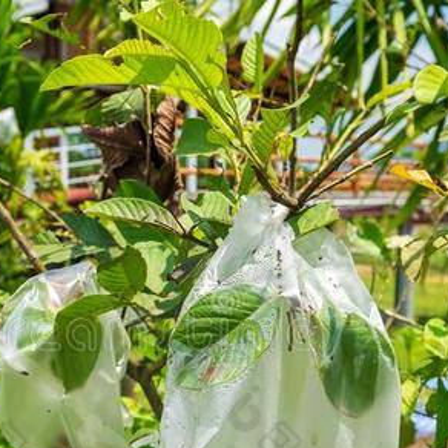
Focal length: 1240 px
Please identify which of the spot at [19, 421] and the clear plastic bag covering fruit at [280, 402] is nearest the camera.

clear plastic bag covering fruit at [280, 402]

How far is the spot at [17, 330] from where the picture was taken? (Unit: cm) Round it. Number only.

116

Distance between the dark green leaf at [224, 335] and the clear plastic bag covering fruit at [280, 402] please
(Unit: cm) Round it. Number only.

9

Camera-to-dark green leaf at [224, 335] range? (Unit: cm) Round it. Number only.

88

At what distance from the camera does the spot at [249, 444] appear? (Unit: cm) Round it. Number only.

92

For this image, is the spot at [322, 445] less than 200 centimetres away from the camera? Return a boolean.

True

